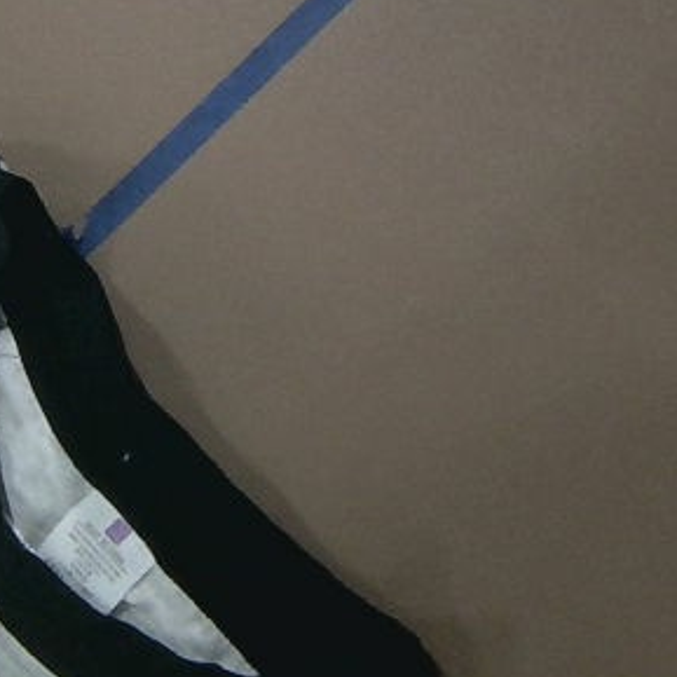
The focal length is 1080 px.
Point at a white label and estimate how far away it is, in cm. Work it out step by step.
Location: (94, 546)
Edge pixels: (62, 518), (132, 587)
Apparent span = sqrt((132 - 62)^2 + (587 - 518)^2) = 98 px
True span: about 2.6 cm
Depth = focal length * true span / apparent span = 1080 * 2.6 / 98 = 28.7 cm
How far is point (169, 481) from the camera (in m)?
0.28
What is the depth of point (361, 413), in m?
0.27
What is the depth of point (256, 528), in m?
0.27
